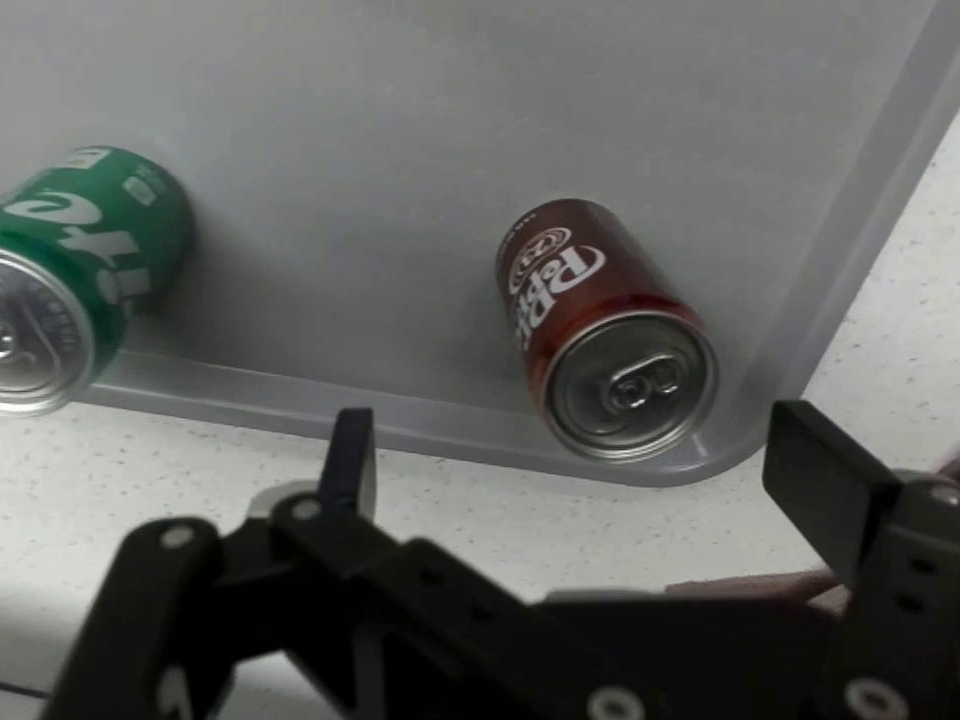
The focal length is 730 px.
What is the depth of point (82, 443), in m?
0.346
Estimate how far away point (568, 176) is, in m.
0.294
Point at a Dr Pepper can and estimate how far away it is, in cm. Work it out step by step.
Pixel: (606, 325)
Endpoints: (524, 363), (675, 294)
Apparent span = √((675 − 524)² + (363 − 294)²) = 166 px
Actual span ≈ 5.0 cm
Distance from the camera = focal length × actual span ÷ apparent span = 730 × 5.0 ÷ 166 = 22.0 cm
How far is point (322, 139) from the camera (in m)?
0.281
